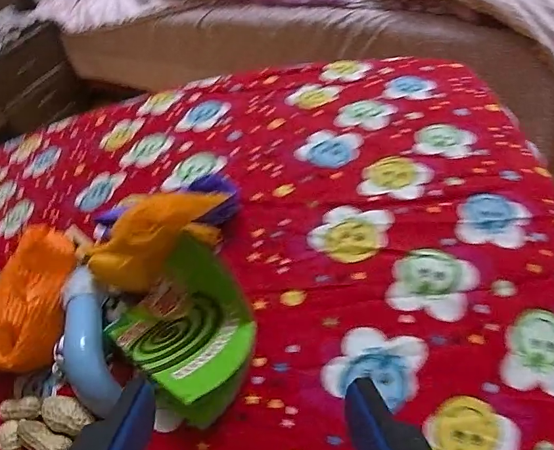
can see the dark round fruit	nope
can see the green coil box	yep
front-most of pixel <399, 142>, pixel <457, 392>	pixel <457, 392>
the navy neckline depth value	not in this picture
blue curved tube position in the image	<86, 347>
